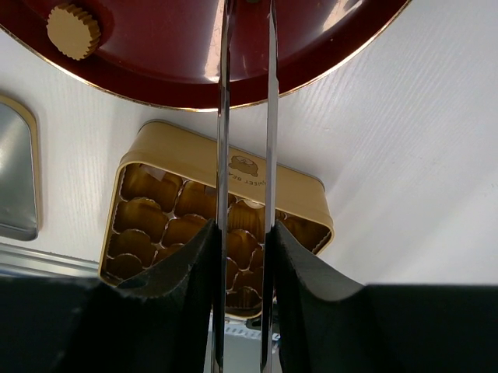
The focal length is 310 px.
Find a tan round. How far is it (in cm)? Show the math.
Position in the image: (73, 30)
Endpoints: (56, 47), (89, 14)
Size in pixels = sqrt((89 - 56)^2 + (47 - 14)^2) = 47 px
Real size: about 3.0 cm
Depth = focal length * real size / size in pixels = 310 * 3.0 / 47 = 19.8 cm
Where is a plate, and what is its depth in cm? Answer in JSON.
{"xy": [156, 56], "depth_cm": 21.4}
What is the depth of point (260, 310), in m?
0.36
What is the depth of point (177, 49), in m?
0.21
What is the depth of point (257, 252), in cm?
28.8
